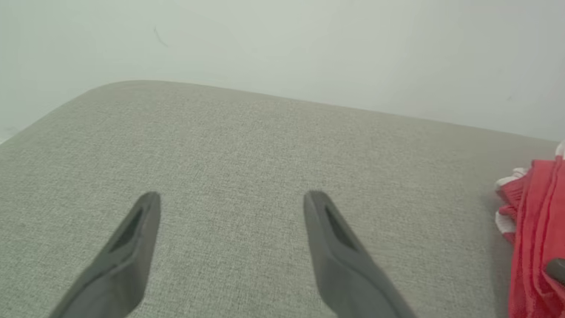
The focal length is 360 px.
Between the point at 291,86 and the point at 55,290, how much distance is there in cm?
51.5

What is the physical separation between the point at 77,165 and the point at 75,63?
0.47 meters

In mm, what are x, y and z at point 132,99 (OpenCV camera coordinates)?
(-186, -76, 435)

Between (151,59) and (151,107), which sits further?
(151,59)

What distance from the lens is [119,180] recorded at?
28.0 cm

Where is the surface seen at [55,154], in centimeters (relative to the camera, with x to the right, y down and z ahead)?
(-21.1, -0.5, 31.0)

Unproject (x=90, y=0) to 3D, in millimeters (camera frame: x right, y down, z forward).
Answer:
(-334, -280, 607)

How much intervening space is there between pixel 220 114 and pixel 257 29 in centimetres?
25.9

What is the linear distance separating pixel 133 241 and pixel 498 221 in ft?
0.94

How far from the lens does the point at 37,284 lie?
0.19 metres

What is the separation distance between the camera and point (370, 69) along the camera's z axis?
0.62m

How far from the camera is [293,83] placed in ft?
2.10

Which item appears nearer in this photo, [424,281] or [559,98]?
[424,281]

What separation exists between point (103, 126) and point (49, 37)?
427 millimetres

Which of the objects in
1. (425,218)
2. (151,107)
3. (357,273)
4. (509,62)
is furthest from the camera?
(509,62)

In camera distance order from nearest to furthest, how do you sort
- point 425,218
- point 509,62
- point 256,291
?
point 256,291 < point 425,218 < point 509,62

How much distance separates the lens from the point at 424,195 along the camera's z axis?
0.30 metres

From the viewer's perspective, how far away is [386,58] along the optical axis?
1.994 ft

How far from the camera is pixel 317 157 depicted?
0.34 m

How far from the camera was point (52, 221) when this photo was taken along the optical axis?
0.24 m

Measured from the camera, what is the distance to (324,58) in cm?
61.5

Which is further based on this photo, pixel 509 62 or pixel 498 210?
pixel 509 62

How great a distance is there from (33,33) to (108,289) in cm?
77.4
